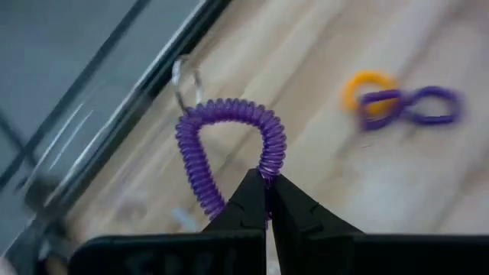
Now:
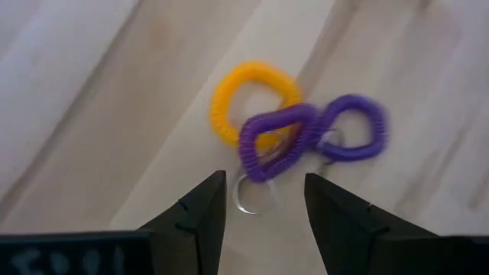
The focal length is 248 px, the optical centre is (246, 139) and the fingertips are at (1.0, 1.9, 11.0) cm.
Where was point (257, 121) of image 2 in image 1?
[367, 95]
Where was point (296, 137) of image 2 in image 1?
[395, 108]
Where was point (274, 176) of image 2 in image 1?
[378, 128]
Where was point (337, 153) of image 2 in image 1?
[421, 119]
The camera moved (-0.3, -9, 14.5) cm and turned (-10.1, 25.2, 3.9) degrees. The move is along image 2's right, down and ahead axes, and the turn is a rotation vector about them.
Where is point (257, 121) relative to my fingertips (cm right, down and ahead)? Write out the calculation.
In image 1: (367, 95)
Lens distortion: small
Corrected for the turn = (367, 95) rotated by (10.1, -25.2, -3.9) degrees = (248, 50)
Disparity in y = 50 - 121 = -71 px
Pixels from centre = 50 - 139 = -89 px
Depth = (focal length * move down - pixels from centre * move ahead) / disparity = (248 * (-9) - (-89) * 14.5) / (-71) = (-2232 - (-1290.5)) / (-71) = -941.5 / (-71) = 13.3 cm
Right of the camera = (x - centre x) * depth / focal length = (257 - 246) * 13.3 / 248 = 0.6 cm
Down from the camera = (y - centre y) * depth / focal length = (121 - 139) * 13.3 / 248 = -1.0 cm
From the fingertips = (right, down, depth) - fingertips = (0.6, -1.0, 13.3) - (1.0, 1.9, 11.0) = (-0.4, -2.9, 2.3) cm
Between the fingers? no
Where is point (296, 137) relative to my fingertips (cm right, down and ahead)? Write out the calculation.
In image 1: (395, 108)
Lens distortion: small
Corrected for the turn = (395, 108) rotated by (10.1, -25.2, -3.9) degrees = (270, 64)
Disparity in y = 64 - 137 = -73 px
Pixels from centre = 64 - 139 = -75 px
Depth = (focal length * move down - pixels from centre * move ahead) / disparity = (248 * (-9) - (-75) * 14.5) / (-73) = (-2232 - (-1087.5)) / (-73) = -1144.5 / (-73) = 15.7 cm
Right of the camera = (x - centre x) * depth / focal length = (296 - 246) * 15.7 / 248 = 3.2 cm
Down from the camera = (y - centre y) * depth / focal length = (137 - 139) * 15.7 / 248 = -0.1 cm
From the fingertips = (right, down, depth) - fingertips = (3.2, -0.1, 15.7) - (1.0, 1.9, 11.0) = (2.2, -2.0, 4.7) cm
Between the fingers? no
